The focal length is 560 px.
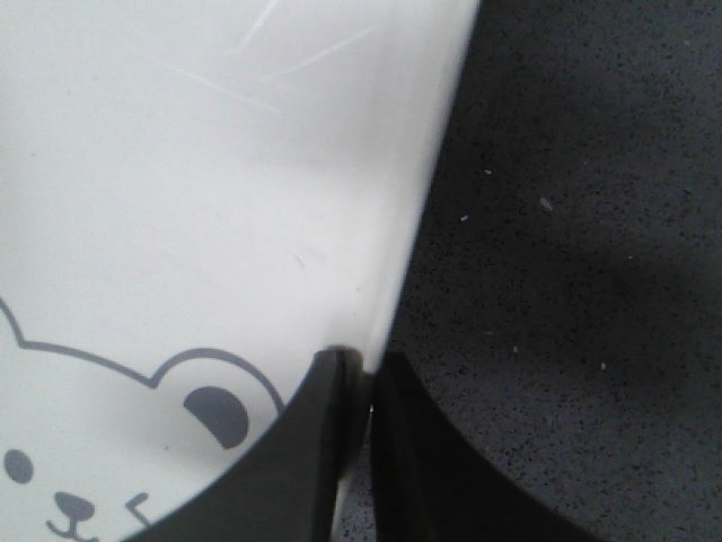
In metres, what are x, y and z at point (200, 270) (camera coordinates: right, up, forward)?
(-0.037, -0.005, 0.130)

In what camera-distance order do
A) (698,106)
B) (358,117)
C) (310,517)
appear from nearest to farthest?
1. (310,517)
2. (358,117)
3. (698,106)

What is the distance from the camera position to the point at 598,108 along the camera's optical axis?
0.261 meters

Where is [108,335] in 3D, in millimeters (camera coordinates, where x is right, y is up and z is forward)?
(-61, -21, 137)

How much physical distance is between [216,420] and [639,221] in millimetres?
213

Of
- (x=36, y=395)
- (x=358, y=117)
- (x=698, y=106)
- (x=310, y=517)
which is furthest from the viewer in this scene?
(x=698, y=106)

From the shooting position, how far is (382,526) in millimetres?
87

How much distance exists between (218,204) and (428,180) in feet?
0.522

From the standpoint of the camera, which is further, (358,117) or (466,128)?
(466,128)

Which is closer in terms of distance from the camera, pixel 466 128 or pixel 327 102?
pixel 327 102

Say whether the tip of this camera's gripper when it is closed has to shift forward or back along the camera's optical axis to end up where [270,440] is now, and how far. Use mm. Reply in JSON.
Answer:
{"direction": "back", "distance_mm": 39}

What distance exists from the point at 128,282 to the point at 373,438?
0.072m

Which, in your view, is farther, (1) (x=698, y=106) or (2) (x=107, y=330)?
(1) (x=698, y=106)

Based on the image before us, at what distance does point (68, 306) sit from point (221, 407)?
0.045 meters

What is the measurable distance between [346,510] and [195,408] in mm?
174

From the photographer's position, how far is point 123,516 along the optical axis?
5.89 inches

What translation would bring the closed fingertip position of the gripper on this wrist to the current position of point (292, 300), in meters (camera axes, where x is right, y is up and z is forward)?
(-0.016, 0.019, 0.007)

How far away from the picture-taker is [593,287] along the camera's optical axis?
0.263 metres

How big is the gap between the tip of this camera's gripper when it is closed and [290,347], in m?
0.020

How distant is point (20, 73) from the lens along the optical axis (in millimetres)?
131

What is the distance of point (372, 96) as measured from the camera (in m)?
0.118

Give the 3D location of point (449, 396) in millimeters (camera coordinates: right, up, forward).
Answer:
(43, -71, 271)

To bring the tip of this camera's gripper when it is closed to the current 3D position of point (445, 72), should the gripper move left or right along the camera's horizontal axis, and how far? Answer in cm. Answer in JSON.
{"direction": "right", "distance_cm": 1.9}

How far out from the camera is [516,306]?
0.266 meters

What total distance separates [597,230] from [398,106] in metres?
0.177

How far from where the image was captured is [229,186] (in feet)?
0.415

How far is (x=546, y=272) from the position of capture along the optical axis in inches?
10.41
